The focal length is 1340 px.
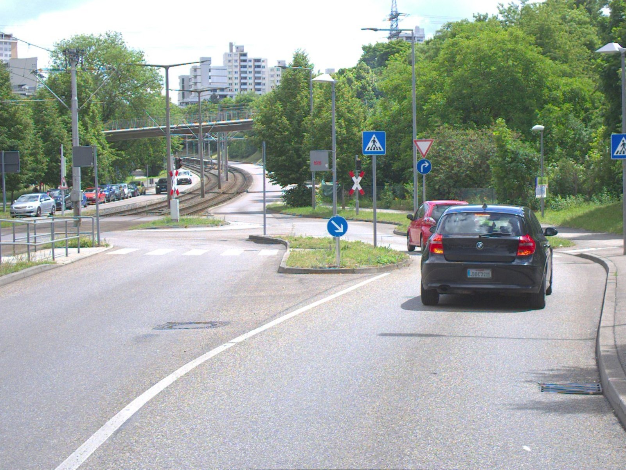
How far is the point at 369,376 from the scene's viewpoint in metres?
11.7

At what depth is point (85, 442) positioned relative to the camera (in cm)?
853

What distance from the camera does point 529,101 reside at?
252 feet

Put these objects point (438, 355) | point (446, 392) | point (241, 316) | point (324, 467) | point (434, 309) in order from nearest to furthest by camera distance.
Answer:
point (324, 467)
point (446, 392)
point (438, 355)
point (241, 316)
point (434, 309)

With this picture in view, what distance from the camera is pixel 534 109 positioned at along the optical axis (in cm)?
7731

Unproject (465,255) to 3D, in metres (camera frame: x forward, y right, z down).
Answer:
(17.56, 2.01, 0.27)

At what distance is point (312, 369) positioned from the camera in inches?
473

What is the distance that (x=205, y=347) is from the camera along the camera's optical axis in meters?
13.7

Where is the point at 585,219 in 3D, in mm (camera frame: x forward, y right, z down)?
(51623, 10535, -605)

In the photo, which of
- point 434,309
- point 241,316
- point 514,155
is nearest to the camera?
point 241,316

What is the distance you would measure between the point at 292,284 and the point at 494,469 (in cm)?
1532

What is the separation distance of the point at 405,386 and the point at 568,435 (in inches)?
94.4

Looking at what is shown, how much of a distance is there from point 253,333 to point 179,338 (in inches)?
35.0

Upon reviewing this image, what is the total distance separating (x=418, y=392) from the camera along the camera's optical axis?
10702 millimetres

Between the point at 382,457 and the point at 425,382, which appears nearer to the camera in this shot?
the point at 382,457

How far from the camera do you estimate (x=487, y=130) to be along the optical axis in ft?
237

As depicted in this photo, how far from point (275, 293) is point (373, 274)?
16.8 feet

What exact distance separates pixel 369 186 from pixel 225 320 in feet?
177

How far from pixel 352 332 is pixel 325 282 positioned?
336 inches

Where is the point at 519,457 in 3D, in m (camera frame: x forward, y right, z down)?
(8.09, 1.25, 1.33)

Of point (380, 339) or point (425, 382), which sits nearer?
point (425, 382)

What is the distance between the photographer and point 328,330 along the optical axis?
50.4ft

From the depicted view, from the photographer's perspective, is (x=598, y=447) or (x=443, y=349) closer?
(x=598, y=447)
